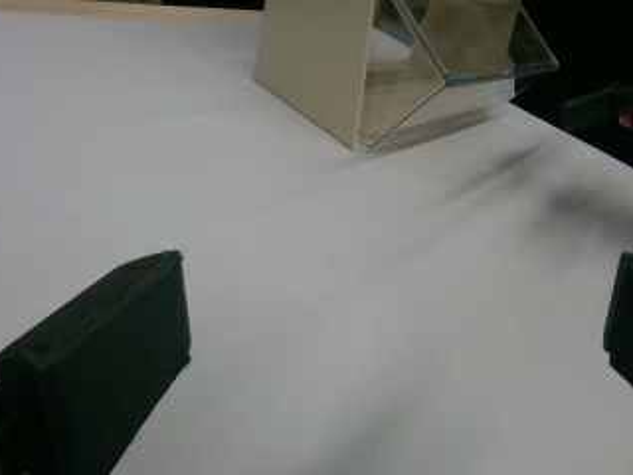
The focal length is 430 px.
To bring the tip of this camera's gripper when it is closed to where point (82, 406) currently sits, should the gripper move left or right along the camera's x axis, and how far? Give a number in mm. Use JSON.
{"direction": "left", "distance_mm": 54}

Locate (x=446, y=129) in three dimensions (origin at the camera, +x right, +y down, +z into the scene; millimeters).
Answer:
(133, -111, 430)

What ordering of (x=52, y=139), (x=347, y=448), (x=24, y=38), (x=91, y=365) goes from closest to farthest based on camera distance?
(x=91, y=365)
(x=347, y=448)
(x=52, y=139)
(x=24, y=38)

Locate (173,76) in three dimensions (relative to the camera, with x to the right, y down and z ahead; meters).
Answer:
(-0.117, -0.133, 0.365)

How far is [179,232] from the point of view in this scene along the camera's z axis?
230 millimetres

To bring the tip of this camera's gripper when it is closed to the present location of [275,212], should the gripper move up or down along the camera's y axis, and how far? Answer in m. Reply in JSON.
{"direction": "up", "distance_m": 0.022}

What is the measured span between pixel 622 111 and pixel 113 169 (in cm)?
37.0

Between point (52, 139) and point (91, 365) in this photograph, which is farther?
point (52, 139)

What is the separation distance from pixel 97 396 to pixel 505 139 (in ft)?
1.555

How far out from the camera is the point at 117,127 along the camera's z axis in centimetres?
28.8

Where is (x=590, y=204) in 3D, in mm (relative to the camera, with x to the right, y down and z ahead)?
(262, -31, 386)

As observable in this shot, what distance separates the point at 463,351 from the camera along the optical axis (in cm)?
21.3

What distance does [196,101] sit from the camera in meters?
0.341

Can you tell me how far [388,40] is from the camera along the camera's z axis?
11.81 inches

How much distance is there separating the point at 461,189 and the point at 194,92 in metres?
0.229

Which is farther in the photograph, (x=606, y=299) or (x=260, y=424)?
(x=606, y=299)

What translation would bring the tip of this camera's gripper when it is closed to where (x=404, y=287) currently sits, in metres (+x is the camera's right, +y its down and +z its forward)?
(0.029, 0.021, 0.126)

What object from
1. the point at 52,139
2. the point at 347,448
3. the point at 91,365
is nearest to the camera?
the point at 91,365

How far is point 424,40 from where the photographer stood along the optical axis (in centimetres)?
27.8

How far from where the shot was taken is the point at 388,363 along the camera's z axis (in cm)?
19.7

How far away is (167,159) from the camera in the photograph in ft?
0.905

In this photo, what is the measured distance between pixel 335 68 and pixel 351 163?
0.241 feet

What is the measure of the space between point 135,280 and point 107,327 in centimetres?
1.0

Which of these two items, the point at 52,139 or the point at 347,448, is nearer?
the point at 347,448

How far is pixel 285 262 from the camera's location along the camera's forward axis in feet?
0.760

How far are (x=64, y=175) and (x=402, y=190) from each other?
0.699ft

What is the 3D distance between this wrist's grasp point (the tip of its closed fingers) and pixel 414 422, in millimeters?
99
